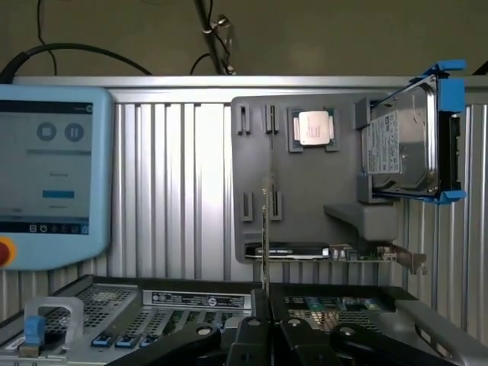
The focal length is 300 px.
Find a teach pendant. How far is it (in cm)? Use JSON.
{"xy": [49, 176], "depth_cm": 36.8}
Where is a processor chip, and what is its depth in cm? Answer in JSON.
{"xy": [313, 127], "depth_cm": 37.4}
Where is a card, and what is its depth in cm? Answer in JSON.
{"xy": [305, 251], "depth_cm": 31.8}
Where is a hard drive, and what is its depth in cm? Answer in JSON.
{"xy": [400, 145], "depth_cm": 28.7}
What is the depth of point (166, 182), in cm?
39.8
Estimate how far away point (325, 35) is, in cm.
123.1
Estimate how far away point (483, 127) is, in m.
0.397
